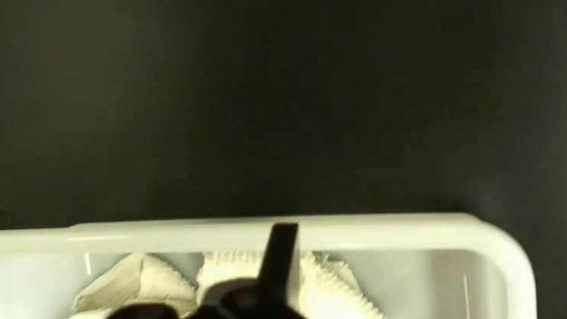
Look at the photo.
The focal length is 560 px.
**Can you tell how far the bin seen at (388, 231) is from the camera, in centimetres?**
29.7 centimetres

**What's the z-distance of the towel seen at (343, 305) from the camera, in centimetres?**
35.5 centimetres

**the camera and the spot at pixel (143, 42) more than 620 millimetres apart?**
no

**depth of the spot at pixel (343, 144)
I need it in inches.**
14.7 inches

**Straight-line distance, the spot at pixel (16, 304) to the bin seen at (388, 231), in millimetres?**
259 millimetres

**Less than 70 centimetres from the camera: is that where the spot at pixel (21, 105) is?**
yes

